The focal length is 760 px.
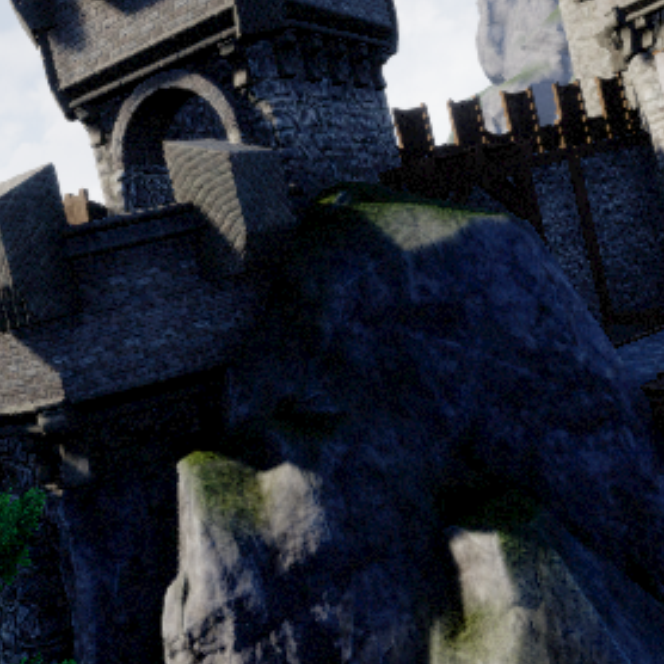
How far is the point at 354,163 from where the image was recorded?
52.2 feet

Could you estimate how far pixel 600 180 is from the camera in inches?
903

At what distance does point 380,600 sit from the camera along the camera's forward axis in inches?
392

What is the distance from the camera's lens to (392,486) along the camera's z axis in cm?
1063

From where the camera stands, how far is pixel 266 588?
997 cm

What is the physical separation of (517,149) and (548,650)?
10.8 metres

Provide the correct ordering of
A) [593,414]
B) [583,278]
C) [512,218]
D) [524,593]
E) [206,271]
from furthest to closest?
[583,278], [512,218], [593,414], [206,271], [524,593]

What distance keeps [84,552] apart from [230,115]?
796 centimetres

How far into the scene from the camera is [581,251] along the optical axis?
22502 mm

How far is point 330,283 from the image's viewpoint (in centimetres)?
1208

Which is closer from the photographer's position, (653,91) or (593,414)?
(593,414)

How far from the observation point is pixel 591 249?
22.6m

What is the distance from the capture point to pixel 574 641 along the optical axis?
947 centimetres

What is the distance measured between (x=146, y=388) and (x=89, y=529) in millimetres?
2305

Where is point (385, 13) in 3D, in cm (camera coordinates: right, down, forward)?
(118, -732, 1716)

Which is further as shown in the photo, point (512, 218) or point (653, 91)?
point (653, 91)

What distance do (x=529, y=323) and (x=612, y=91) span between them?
15264mm

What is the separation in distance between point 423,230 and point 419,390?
9.70 ft

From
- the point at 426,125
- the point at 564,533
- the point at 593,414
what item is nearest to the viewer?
the point at 564,533

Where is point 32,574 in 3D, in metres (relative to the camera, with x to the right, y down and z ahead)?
(-4.99, 3.97, 12.54)

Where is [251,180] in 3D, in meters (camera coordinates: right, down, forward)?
(-1.24, -2.32, 11.35)

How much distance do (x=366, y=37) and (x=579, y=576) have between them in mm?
11643

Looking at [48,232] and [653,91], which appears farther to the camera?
[653,91]
